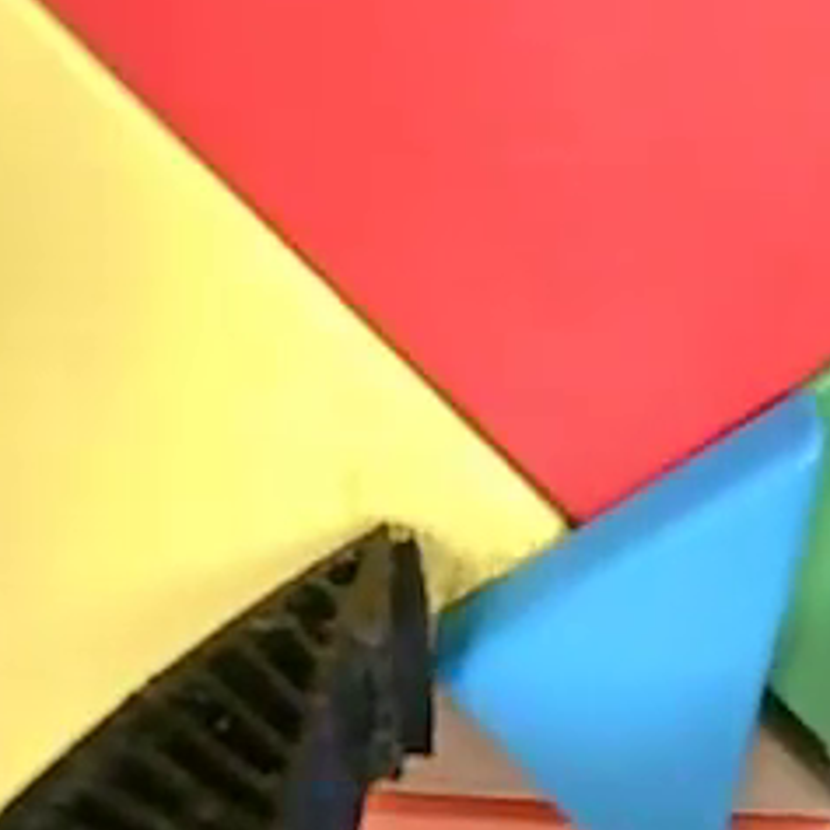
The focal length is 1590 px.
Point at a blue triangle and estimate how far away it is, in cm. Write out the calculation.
Pixel: (635, 656)
Edge pixels: (482, 594), (769, 671)
Apparent size = √((769 − 482)² + (671 − 594)²) = 297 px
Actual size ≈ 2.3 cm
Distance from the camera = focal length × actual size / apparent size = 1590 × 2.3 / 297 = 12.3 cm
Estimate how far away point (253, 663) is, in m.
0.11
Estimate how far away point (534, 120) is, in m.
0.11
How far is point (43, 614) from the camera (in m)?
0.13
